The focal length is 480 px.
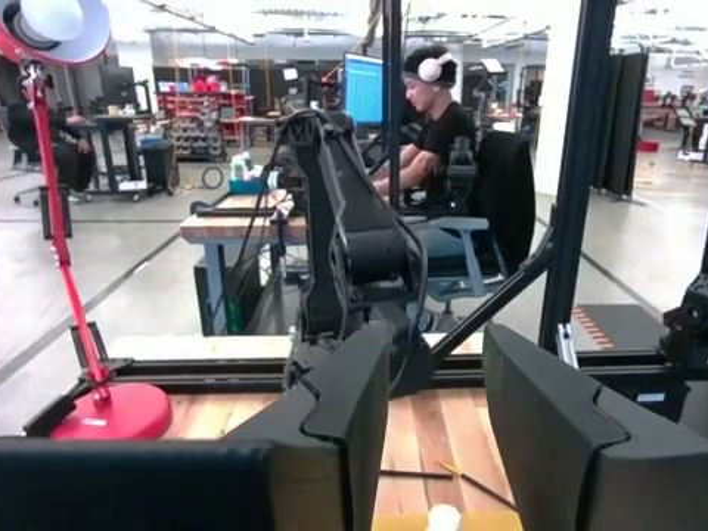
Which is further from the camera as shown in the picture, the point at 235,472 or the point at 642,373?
the point at 642,373

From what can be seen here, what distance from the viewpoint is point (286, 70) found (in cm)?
517.6

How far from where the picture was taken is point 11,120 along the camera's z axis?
197.68 inches

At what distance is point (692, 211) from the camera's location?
479.0 cm

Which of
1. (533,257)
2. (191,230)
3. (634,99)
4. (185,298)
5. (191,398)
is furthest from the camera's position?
(634,99)

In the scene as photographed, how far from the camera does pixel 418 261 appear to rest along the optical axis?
0.49m

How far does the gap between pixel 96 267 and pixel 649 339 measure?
12.597 ft

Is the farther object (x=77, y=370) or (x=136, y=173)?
(x=136, y=173)

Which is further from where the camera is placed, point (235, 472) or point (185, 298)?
point (185, 298)

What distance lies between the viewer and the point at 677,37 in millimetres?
4779

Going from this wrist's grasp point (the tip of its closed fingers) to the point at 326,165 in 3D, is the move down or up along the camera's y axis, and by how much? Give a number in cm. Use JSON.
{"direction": "up", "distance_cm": 13.3}

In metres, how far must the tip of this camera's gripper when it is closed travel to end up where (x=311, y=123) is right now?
0.53

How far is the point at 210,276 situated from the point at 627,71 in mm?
5111

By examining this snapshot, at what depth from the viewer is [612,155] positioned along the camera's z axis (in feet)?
17.18

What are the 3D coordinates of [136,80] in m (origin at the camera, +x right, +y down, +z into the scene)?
(-2.306, -1.975, 5.292)

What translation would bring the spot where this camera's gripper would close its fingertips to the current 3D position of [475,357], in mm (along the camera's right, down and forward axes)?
(188, 137, 689)

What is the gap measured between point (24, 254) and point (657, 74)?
21.554 feet

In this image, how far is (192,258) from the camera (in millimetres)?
3961

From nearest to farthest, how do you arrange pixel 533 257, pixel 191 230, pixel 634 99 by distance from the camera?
pixel 533 257, pixel 191 230, pixel 634 99

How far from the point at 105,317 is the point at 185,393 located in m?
2.52

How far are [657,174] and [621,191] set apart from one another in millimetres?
859

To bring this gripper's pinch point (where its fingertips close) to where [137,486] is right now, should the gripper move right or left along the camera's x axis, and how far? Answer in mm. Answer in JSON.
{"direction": "left", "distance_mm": 36}

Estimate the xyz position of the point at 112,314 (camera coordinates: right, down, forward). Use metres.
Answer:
(-1.451, 0.300, 3.009)

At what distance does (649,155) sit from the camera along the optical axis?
5708 mm

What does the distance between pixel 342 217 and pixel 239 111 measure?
217.61 inches

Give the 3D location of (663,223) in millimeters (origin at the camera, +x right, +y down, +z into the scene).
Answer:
(3132, -427, 4558)

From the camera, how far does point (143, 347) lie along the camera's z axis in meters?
0.89
